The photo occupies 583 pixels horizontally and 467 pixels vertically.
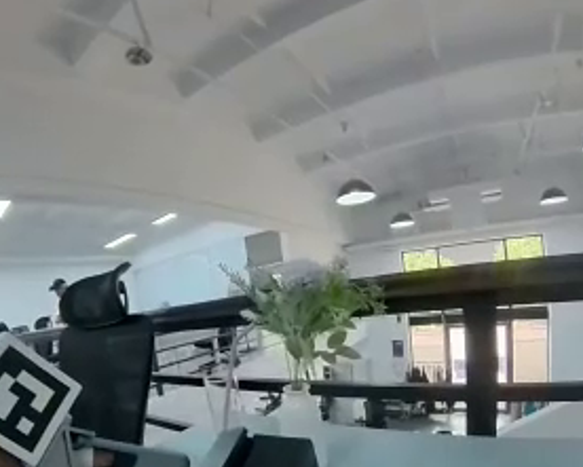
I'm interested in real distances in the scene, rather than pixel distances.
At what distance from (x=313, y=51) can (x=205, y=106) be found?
1482 millimetres

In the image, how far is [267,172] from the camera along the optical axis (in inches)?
196.67

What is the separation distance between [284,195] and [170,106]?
2193 millimetres

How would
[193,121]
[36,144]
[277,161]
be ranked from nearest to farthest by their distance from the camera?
[36,144]
[193,121]
[277,161]

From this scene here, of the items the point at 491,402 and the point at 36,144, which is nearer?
the point at 491,402

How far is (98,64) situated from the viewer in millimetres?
2881

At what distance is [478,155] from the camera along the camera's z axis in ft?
16.307

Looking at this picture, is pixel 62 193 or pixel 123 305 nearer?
pixel 123 305

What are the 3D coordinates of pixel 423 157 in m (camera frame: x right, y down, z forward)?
(2.140, -1.312, 5.222)

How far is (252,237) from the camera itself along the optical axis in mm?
5725

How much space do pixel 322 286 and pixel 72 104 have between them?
353.7 cm

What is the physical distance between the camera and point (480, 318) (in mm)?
507

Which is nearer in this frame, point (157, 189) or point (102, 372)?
point (102, 372)

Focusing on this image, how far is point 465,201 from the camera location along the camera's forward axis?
544.1 cm

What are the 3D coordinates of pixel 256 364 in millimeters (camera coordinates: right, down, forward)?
(-492, 1809, 4159)

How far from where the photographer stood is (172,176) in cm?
368.3

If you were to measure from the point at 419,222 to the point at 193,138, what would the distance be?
413.0 cm

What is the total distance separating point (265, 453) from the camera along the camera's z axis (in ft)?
0.911

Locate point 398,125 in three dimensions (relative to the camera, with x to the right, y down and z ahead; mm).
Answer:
(1513, -1594, 4632)

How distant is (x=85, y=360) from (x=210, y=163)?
142.48 inches

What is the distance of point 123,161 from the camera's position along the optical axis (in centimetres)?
322.1

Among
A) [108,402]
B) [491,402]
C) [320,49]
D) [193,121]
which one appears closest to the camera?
[491,402]

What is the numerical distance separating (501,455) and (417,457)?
0.122 metres
